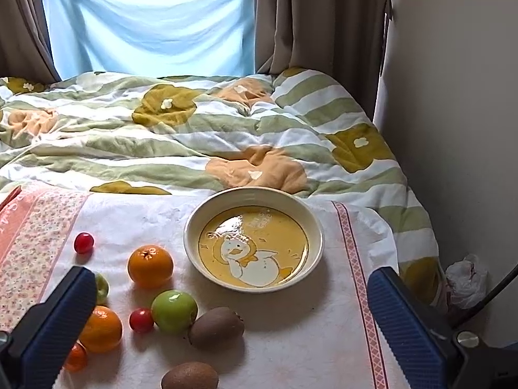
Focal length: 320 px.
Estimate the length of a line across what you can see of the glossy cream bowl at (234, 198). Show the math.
True size ≈ 19.7 cm
Edges: (184, 240), (323, 240)
Size in pixels = 323 - 184 = 139 px
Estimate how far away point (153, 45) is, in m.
1.550
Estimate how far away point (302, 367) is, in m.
0.322
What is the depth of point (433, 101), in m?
0.962
